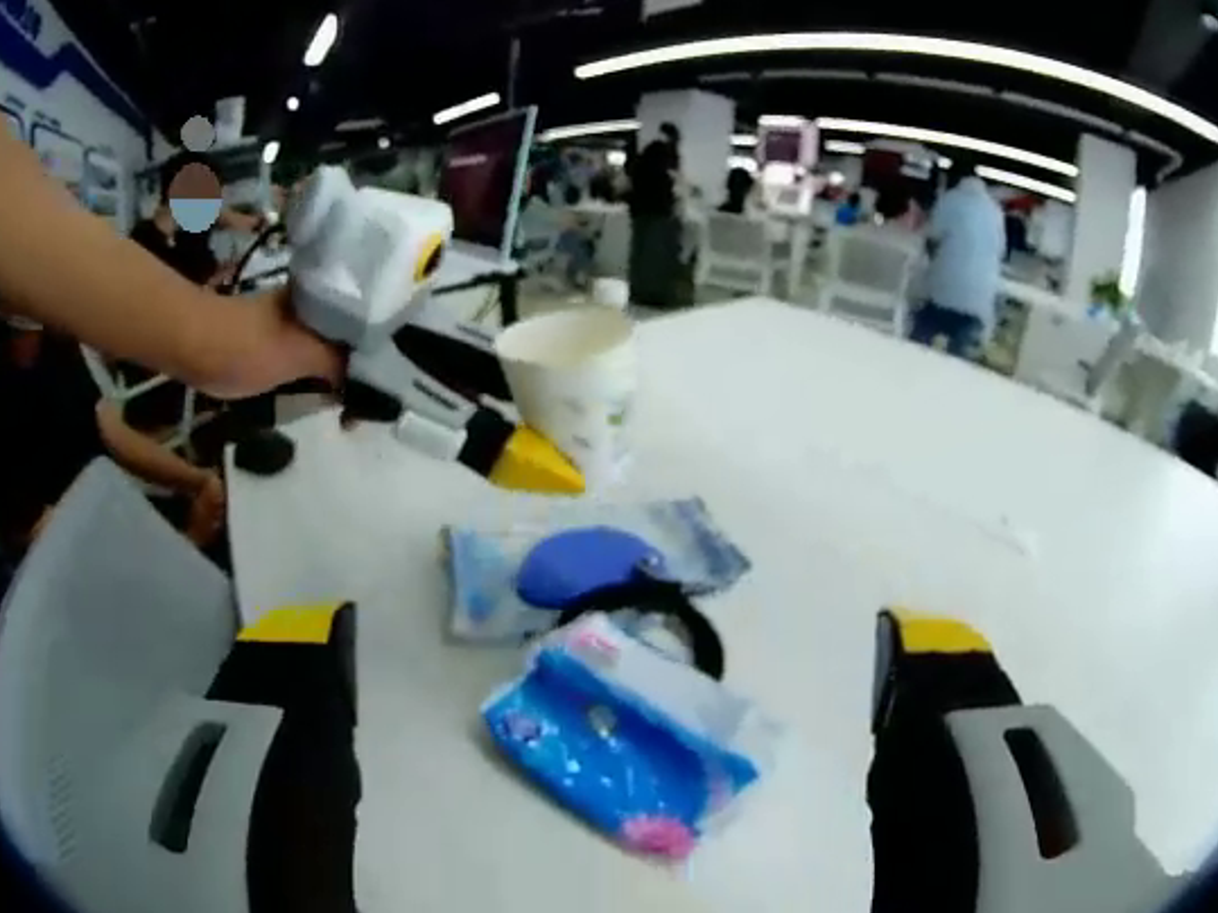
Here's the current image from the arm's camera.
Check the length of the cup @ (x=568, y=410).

In real life, the cup @ (x=568, y=410) is about 9.5 cm long.

